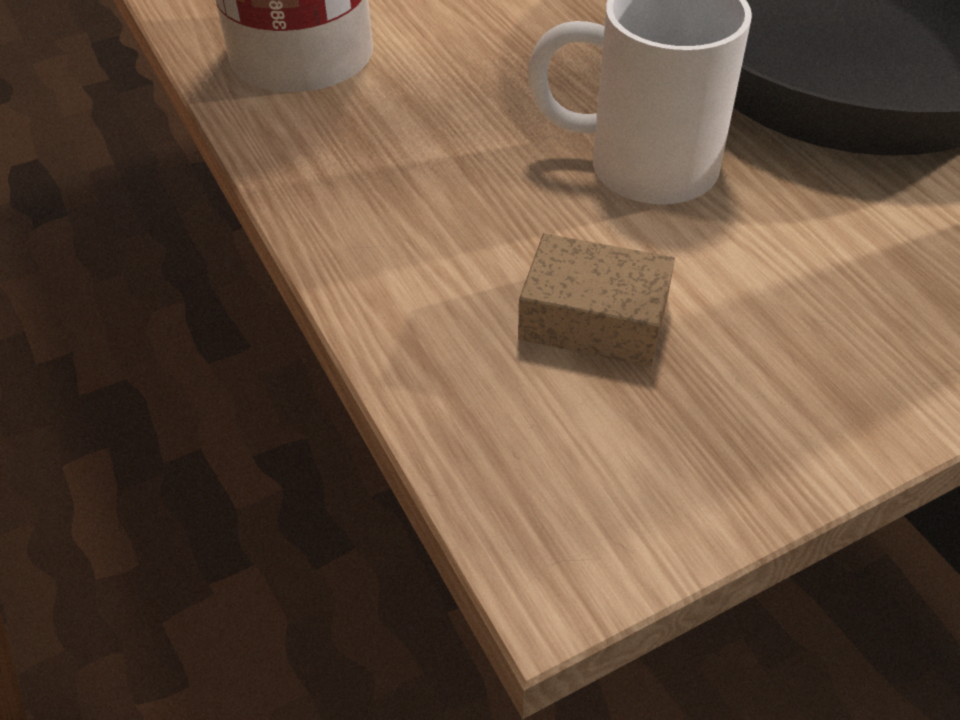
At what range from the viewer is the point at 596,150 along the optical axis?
0.540 metres

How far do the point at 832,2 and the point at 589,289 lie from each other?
0.329m

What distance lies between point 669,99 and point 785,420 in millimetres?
160

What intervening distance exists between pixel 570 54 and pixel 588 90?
3.8 centimetres

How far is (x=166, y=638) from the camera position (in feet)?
3.879

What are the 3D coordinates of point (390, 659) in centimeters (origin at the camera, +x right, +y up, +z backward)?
(-10.1, -33.9, -116.2)

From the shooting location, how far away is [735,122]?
1.891 ft

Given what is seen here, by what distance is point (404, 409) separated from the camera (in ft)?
1.460

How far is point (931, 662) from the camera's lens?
3.780ft

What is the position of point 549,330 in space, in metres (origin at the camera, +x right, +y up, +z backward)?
(0.031, 0.013, -0.459)

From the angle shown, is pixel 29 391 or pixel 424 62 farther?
pixel 29 391

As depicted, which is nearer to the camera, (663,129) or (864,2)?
(663,129)

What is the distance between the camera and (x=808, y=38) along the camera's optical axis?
0.624m

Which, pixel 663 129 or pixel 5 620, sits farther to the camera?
pixel 5 620

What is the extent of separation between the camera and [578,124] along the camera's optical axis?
538mm

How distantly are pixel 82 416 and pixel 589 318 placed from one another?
44.15 inches

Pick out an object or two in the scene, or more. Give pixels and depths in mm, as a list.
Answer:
- mug (654,92): 483 mm

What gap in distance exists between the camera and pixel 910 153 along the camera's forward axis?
1.815 ft
